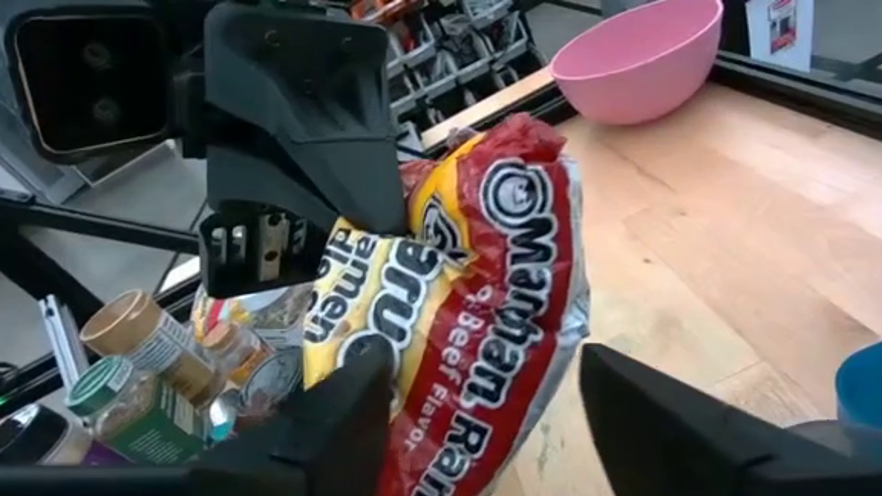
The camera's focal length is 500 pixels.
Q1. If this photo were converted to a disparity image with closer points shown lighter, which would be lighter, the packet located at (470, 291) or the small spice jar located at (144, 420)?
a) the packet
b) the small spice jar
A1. a

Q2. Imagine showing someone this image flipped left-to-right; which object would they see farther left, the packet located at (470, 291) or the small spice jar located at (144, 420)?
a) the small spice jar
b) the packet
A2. b

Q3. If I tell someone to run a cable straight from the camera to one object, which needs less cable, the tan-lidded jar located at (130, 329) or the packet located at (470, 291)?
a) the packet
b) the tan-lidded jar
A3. a

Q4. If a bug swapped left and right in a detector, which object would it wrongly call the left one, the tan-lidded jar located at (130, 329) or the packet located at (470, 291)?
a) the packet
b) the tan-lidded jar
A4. a

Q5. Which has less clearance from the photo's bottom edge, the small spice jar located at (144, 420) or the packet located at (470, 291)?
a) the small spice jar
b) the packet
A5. a

